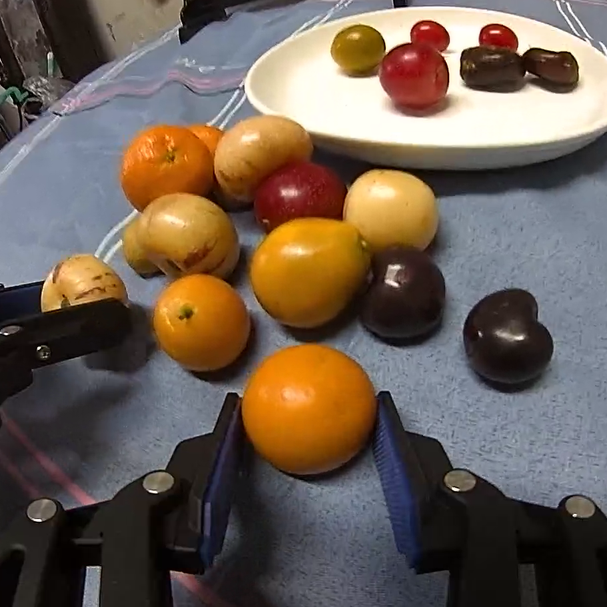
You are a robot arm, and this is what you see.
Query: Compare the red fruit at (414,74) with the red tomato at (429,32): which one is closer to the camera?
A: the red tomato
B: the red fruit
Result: B
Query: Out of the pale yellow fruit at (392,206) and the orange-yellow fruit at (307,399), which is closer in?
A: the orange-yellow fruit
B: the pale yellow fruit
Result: A
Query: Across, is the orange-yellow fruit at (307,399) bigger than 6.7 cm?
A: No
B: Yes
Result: A
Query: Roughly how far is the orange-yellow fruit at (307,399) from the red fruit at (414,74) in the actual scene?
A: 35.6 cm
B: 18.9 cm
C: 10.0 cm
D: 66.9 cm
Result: B
